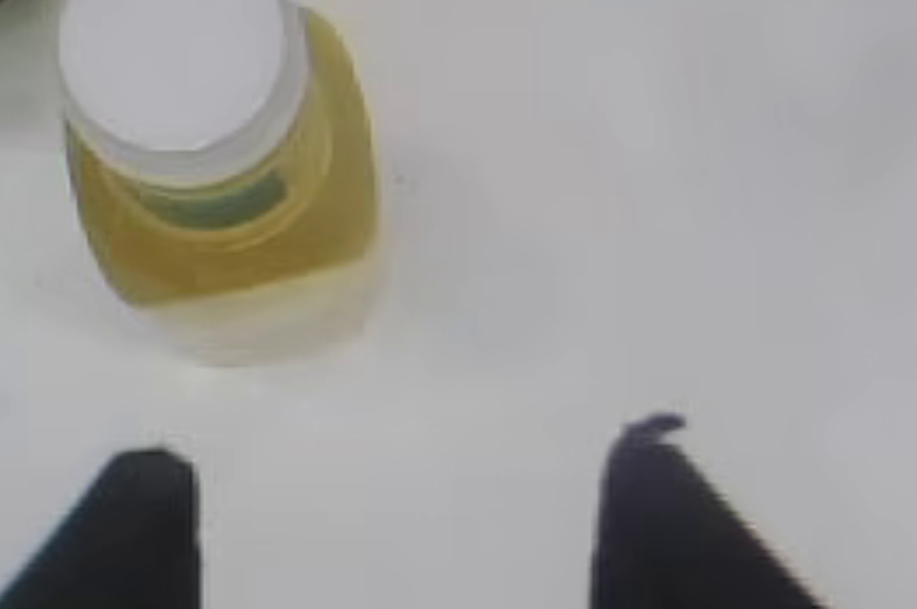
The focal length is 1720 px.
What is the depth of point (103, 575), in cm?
9.7
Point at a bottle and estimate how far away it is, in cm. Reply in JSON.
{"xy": [218, 131], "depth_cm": 26.6}
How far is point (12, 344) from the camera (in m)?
0.465
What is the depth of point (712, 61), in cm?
47.8
